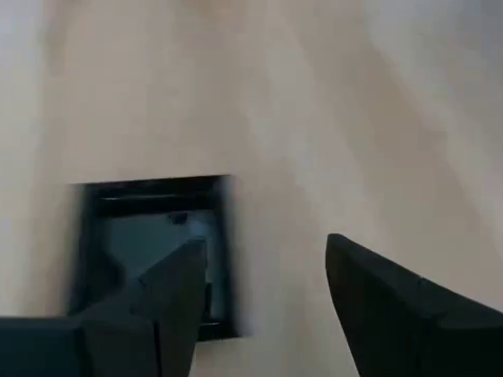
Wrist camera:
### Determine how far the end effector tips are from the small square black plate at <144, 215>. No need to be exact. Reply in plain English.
The fingertips are 2 inches from the small square black plate at <144, 215>.

